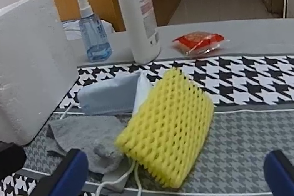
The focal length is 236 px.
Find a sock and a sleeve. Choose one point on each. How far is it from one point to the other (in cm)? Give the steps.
Sock: at (87, 136), depth ≈ 23.5 cm
Sleeve: at (167, 128), depth ≈ 19.7 cm
Gap across the image ≈ 9.0 cm
Depth gap = 23.5 - 19.7 = 3.8 cm
Straight-line distance = √(gap across the image² + depth gap²) = √(9.0² + 3.8²) = 9.8 cm
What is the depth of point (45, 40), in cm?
29.8
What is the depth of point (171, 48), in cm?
41.8
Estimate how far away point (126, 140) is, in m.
0.174
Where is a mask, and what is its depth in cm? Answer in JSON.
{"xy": [110, 98], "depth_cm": 26.3}
